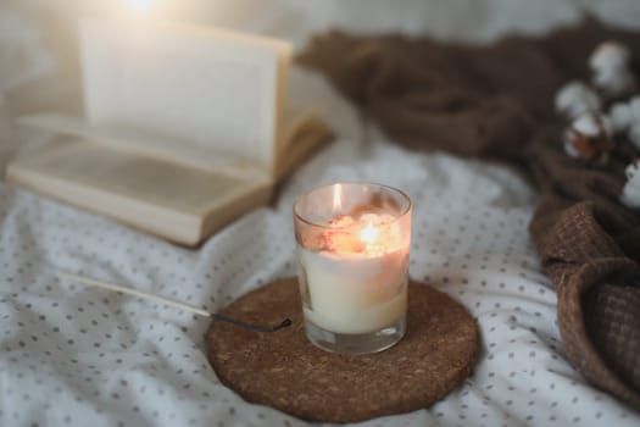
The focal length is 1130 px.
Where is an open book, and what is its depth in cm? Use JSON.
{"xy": [173, 128], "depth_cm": 101.1}
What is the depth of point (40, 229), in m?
0.88
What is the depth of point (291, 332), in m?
0.76
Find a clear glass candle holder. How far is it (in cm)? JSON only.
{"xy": [354, 265], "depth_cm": 71.0}
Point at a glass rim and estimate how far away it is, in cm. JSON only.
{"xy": [350, 183], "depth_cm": 77.2}
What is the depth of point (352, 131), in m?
1.10
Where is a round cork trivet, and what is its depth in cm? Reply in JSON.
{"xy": [335, 373], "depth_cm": 71.3}
